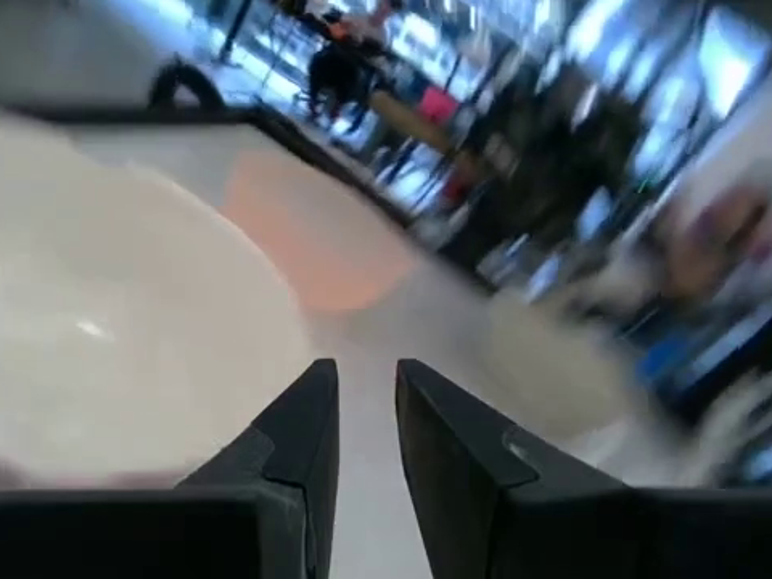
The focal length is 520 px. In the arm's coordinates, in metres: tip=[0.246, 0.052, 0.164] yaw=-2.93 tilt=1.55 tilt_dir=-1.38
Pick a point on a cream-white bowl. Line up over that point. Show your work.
Cream-white bowl: at (7, 306)
Spot straight below the gripper: below the image
Error right in the image ≈ -0.104 m
Error up in the image ≈ 0.106 m
Image right, in the arm's axes = (cos(yaw), sin(yaw)) = (cos(-2.93), sin(-2.93)) = (-0.978, -0.210)
Image up, in the arm's axes = (-sin(yaw), cos(yaw)) = (0.210, -0.978)
Move = error right × image right + error up × image up = -0.104 × (-0.978, -0.210) + 0.106 × (0.210, -0.978) = (0.124, -0.082) m
Target = tip + move = (0.246, 0.052) + (0.124, -0.082) = (0.370, -0.030) m
Length of the move = √(0.124² + (-0.082)²) = 0.149 m
Lined up before moving (within 0.02 m)? 0.149 ≥ 0.02, so no
